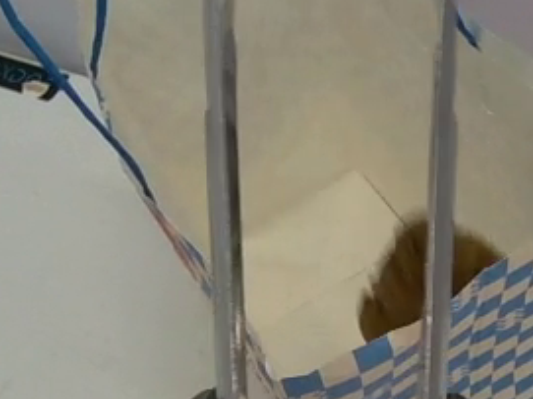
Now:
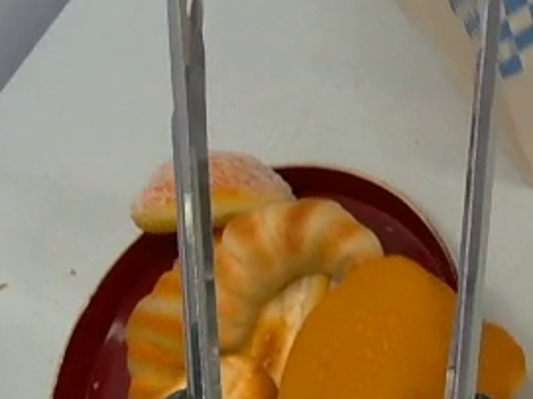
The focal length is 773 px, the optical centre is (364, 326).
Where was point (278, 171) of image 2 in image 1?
out of view
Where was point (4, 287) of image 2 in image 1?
out of view
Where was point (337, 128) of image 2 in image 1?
out of view
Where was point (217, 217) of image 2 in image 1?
out of view
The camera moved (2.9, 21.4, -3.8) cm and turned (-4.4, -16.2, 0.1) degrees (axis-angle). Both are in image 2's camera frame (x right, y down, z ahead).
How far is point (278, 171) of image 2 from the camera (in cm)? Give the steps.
Match in image 1: out of view, so can't triangulate
Depth by eye: about 54.5 cm
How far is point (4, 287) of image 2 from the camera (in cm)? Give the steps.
Match in image 1: out of view, so can't triangulate
Depth by eye: about 65.0 cm
